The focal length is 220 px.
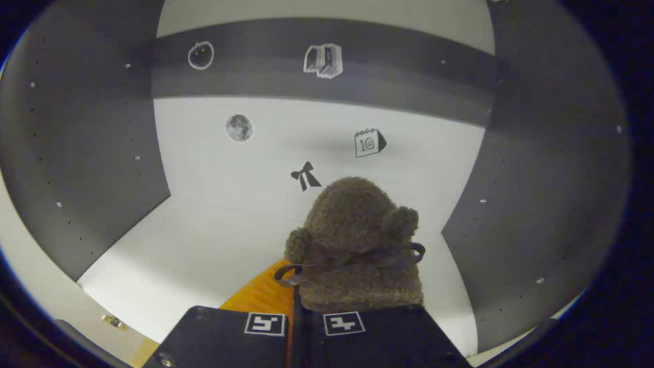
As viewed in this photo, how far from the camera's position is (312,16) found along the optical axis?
7.28 inches

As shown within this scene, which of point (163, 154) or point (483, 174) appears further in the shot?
point (163, 154)

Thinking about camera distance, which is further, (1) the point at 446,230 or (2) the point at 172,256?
(1) the point at 446,230

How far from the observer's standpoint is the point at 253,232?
1.007 feet

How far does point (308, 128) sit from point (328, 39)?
13.0 centimetres

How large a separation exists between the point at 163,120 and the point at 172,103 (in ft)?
0.125

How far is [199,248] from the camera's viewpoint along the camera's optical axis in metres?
0.250

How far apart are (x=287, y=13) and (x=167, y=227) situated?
38.5cm

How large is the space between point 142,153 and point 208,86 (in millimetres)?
162

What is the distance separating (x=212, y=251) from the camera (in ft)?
0.825

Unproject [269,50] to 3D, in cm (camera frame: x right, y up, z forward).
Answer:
(-6.6, 18.2, 21.0)

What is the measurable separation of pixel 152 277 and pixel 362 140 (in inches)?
13.18

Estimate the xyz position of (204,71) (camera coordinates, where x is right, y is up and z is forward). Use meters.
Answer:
(-0.161, 0.170, 0.220)

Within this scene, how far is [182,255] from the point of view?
9.05 inches

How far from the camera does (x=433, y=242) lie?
0.322 metres

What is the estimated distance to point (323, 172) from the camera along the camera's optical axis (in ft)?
0.969

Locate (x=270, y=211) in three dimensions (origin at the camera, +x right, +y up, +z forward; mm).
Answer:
(-88, -51, 336)

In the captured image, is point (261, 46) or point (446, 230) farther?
point (446, 230)

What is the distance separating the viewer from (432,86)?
22.5 cm

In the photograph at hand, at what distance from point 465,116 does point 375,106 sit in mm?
132

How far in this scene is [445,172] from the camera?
0.284 meters
